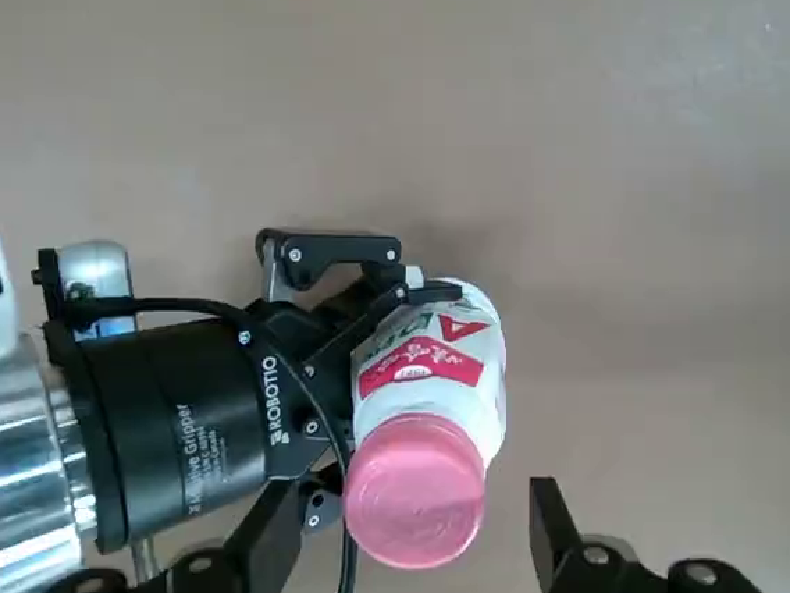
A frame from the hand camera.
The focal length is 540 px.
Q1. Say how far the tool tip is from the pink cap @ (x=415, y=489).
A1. 0.008 metres

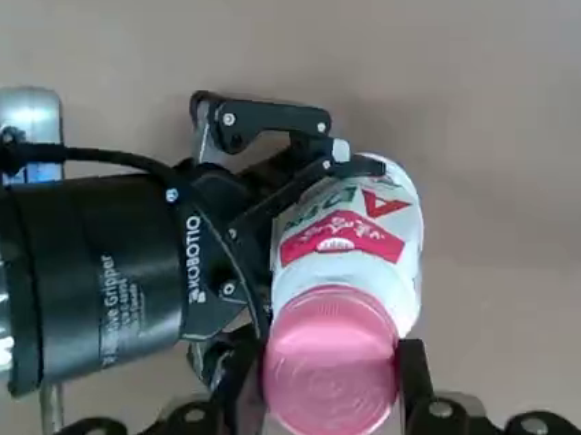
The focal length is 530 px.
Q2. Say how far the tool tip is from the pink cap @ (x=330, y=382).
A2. 0.010 metres

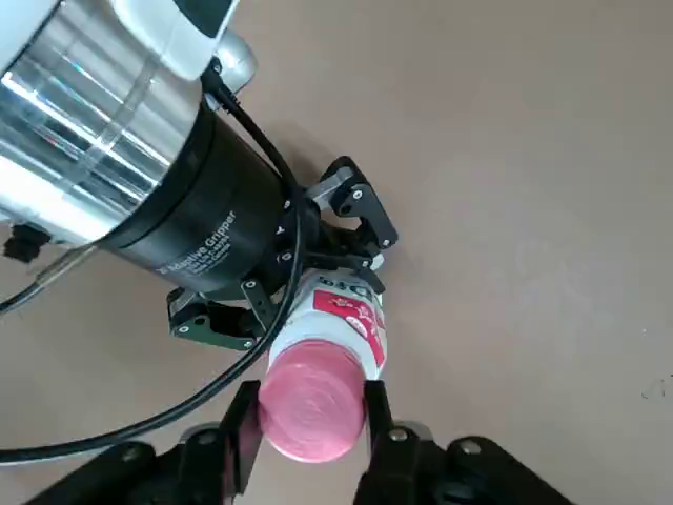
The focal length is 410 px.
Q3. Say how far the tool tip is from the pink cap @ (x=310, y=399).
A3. 0.016 metres

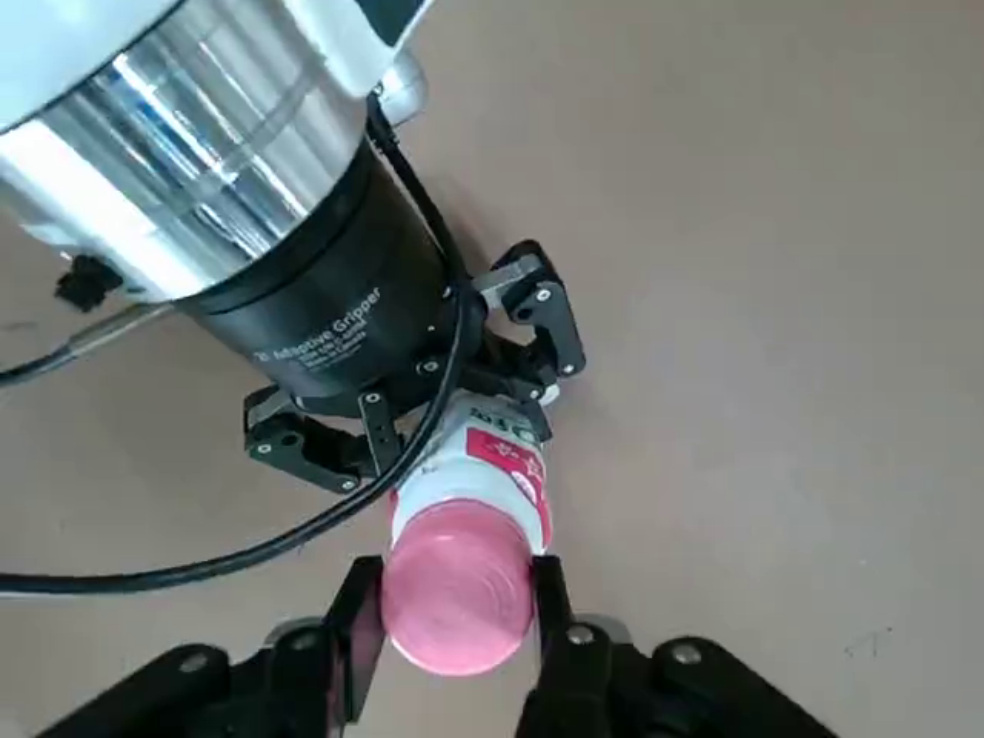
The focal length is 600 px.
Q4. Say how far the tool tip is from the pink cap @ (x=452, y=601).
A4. 0.010 metres

